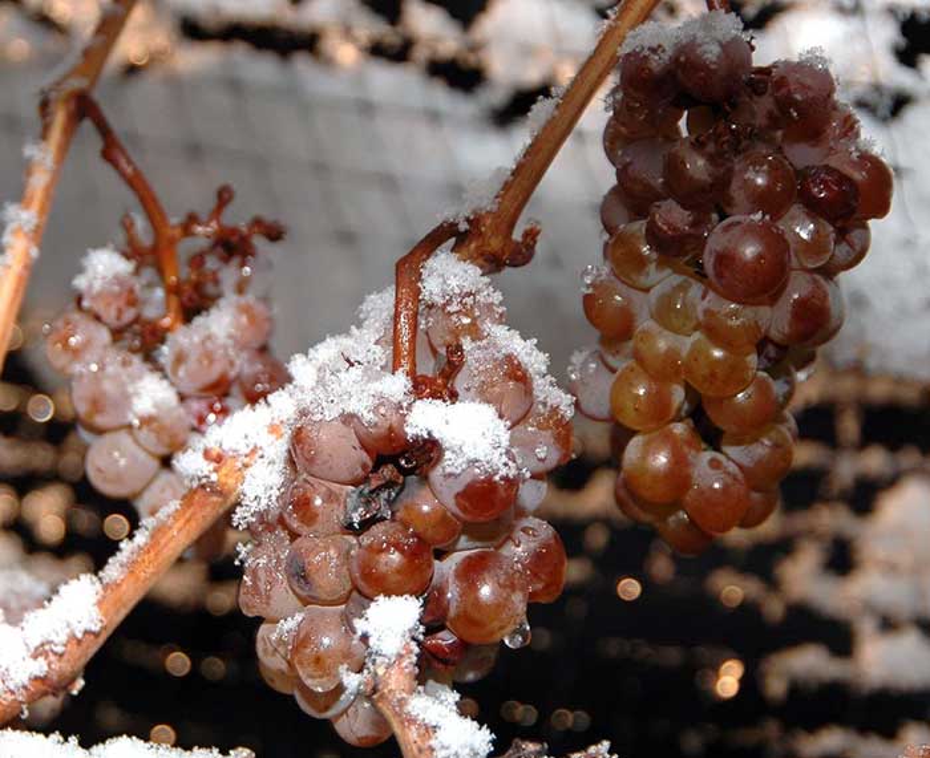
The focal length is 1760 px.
Which of these is closer to the viewer: the grape cluster at column 719, row 270 or the grape stem at column 148, row 203?

grape cluster

For this image, determine the depth of the amber colored grape at column 485, row 595. Answer in cm. Number only.

26.5

Depth reading at the point at column 767, row 367 (cm)? Number only.

30.3

What is the distance between the camera and the point at column 629, row 146 (cm)? Number only.

29.4

How far are the point at column 277, row 517 and the amber colored grape at column 485, row 595 from each other (cm)? Number only.

3.6

what's the real distance the point at column 629, row 146 to the grape stem at column 148, row 203
Answer in cm. Number only.

9.8

The grape cluster at column 719, row 270 from the point at column 702, row 197, distance (cm)? Number only.

1.2

